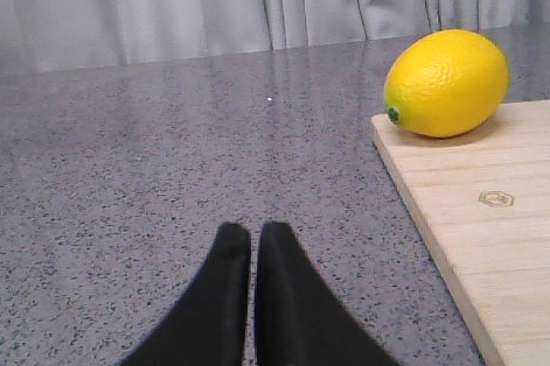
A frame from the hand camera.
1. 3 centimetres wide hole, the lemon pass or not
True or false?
False.
